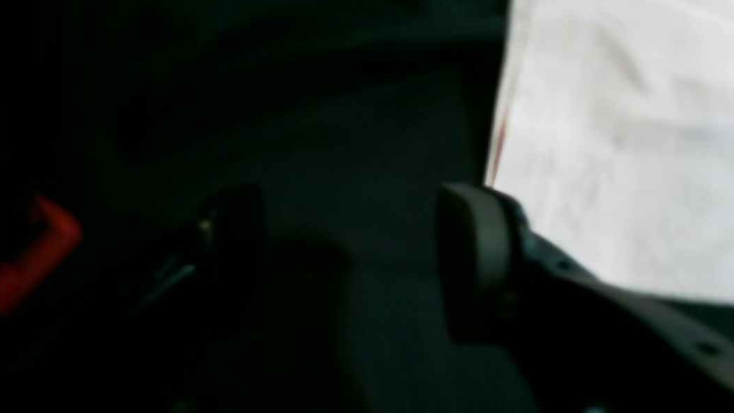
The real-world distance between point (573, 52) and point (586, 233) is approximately 9 centimetres.
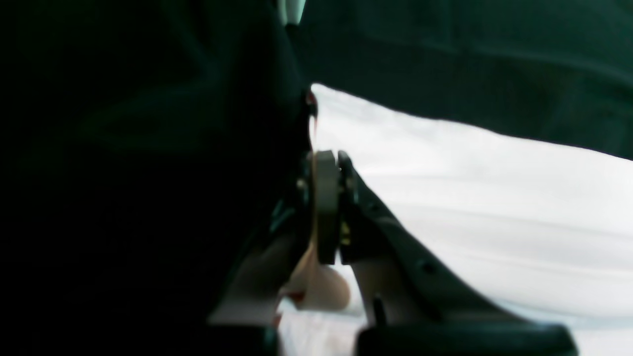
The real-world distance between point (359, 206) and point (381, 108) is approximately 15 centimetres.
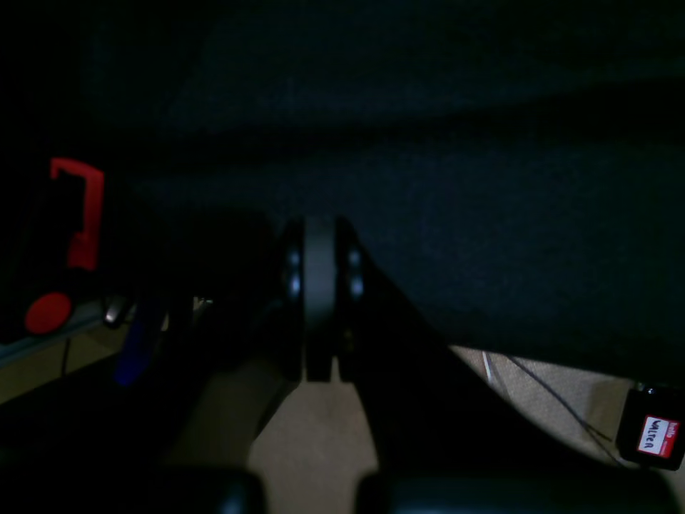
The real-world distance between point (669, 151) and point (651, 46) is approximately 3 centimetres.
